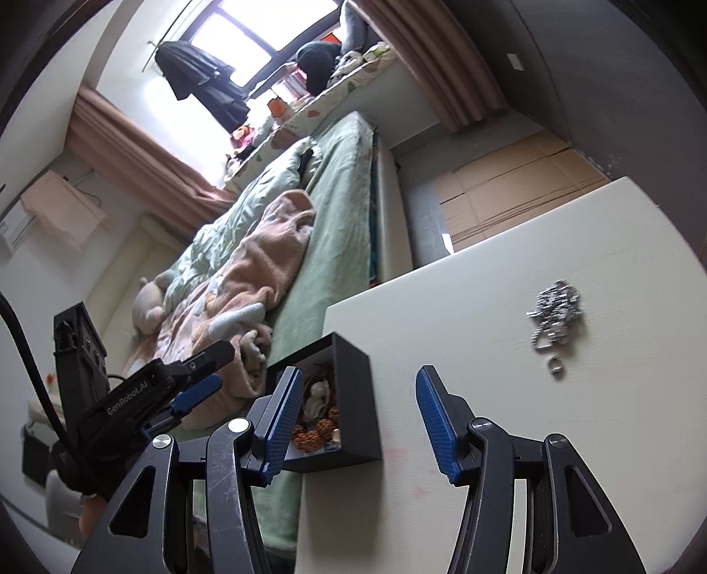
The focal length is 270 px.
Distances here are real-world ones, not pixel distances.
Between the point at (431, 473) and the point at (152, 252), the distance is 259 centimetres.
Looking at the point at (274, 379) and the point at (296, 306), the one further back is the point at (296, 306).
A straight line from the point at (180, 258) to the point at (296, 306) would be 150 centimetres long.
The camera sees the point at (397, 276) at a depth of 69 centimetres.
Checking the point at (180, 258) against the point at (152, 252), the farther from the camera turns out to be the point at (152, 252).
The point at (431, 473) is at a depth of 18 centimetres.
